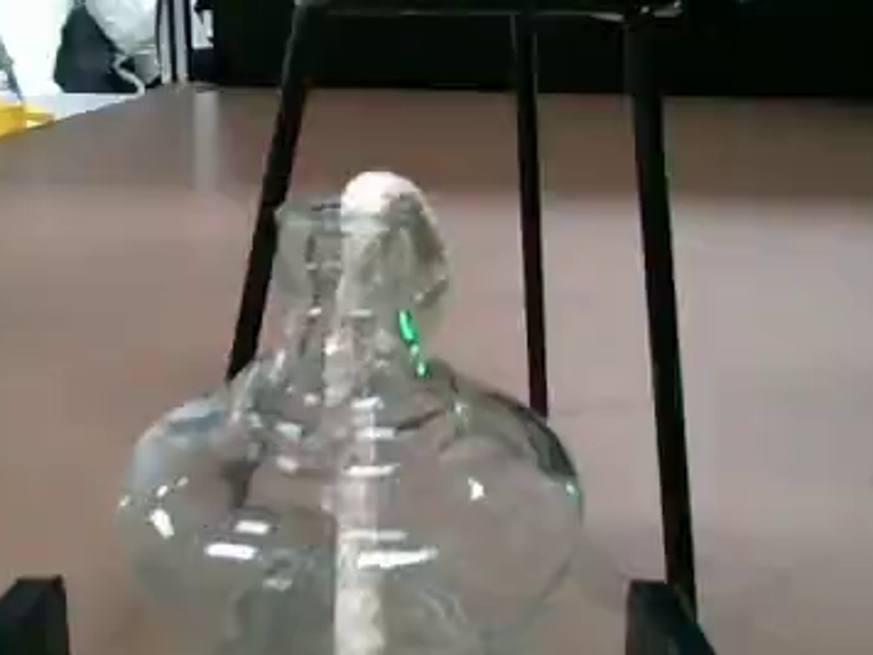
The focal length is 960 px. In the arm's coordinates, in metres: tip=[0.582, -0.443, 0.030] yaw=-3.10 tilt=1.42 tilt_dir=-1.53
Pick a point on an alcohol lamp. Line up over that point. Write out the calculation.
Alcohol lamp: pixel (354, 602)
Going straight down, the gripper lands at: (353, 592)
Offset right in the picture ≈ 0.001 m
Offset up in the picture ≈ -0.016 m
Picture right, in the arm's axes = (cos(yaw), sin(yaw)) = (cos(-3.10), sin(-3.10)) = (-0.999, -0.042)
Picture up, in the arm's axes = (-sin(yaw), cos(yaw)) = (0.042, -0.999)
Move = offset right × picture right + offset up × picture up = 0.001 × (-0.999, -0.042) + (-0.016) × (0.042, -0.999) = (-0.002, 0.016) m
Target = tip + move = (0.582, -0.443) + (-0.002, 0.016) = (0.580, -0.427) m
Distance to move = √((-0.002)² + 0.016²) = 0.016 m
Lined up to begin with (within 0.02 m)? 0.016 < 0.02, so yes
